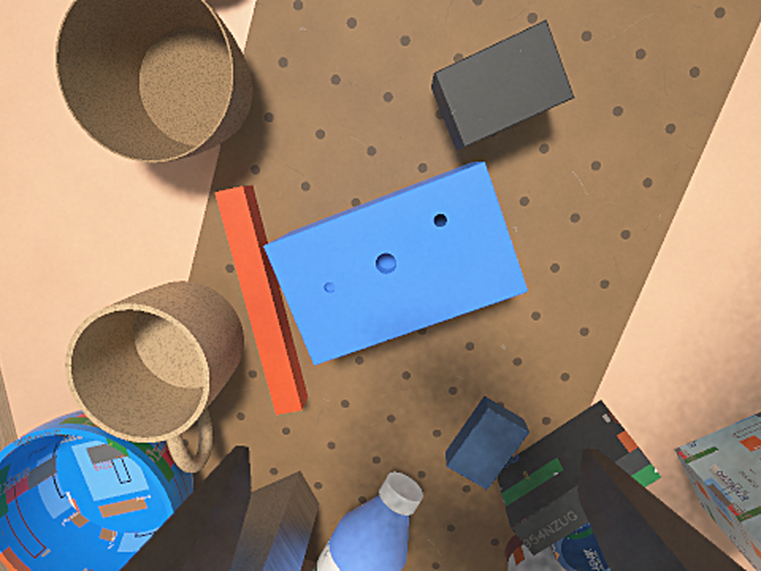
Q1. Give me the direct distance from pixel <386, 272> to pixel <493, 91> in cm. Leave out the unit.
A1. 12.1

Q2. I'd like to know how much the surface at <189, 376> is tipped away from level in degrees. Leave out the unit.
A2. 0

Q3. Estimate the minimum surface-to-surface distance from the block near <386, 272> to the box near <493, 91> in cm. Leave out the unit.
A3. 1.1

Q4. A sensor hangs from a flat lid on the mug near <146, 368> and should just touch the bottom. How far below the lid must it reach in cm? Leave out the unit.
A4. 7.5

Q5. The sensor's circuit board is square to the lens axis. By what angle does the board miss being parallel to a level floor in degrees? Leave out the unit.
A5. 13

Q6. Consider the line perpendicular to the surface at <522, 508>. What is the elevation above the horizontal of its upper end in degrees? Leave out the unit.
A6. 0

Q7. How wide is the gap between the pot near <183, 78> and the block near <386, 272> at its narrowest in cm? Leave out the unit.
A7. 6.7

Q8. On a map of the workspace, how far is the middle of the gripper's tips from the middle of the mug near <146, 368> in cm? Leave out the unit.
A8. 18.3

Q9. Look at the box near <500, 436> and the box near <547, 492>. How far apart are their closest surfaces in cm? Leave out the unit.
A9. 0.5

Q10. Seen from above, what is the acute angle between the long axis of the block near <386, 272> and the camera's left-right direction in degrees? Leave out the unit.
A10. 21

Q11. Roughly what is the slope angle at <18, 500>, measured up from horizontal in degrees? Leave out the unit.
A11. 81

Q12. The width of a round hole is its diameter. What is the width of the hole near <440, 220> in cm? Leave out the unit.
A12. 0.8

